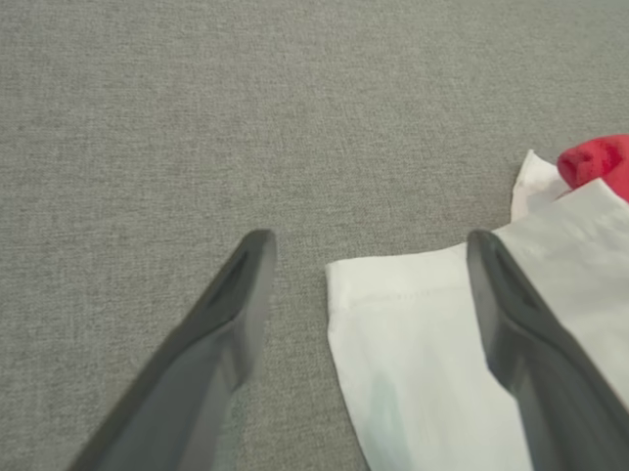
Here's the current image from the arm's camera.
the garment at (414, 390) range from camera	16.2 centimetres
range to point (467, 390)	16.2 centimetres
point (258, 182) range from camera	19.7 centimetres
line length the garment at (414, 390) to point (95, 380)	10.2 centimetres
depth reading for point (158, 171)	19.1 centimetres
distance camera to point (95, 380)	15.3 centimetres
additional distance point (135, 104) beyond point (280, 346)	3.8 centimetres
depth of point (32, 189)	17.9 centimetres
